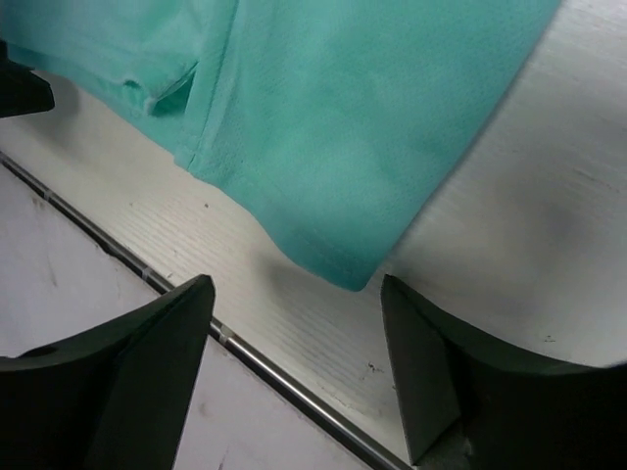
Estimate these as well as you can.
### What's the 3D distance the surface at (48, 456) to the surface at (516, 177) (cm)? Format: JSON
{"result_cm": 12.5}

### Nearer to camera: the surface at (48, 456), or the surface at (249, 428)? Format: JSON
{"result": "surface at (48, 456)"}

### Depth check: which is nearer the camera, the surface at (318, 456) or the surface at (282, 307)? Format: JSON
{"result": "surface at (282, 307)"}

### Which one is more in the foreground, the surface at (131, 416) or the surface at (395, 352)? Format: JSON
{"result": "surface at (131, 416)"}

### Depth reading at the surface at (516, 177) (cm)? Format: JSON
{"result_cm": 11.1}

